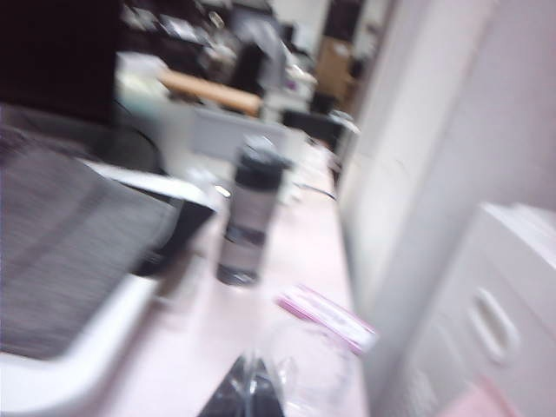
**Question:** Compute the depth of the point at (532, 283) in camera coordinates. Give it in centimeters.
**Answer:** Around 35.5cm

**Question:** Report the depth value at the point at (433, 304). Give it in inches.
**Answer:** Around 21.0in

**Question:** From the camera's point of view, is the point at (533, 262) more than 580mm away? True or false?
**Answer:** False

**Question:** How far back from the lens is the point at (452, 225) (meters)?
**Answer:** Around 0.519m

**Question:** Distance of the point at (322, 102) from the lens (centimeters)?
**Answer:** Around 492.2cm

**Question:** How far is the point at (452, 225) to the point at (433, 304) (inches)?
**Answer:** Around 4.3in

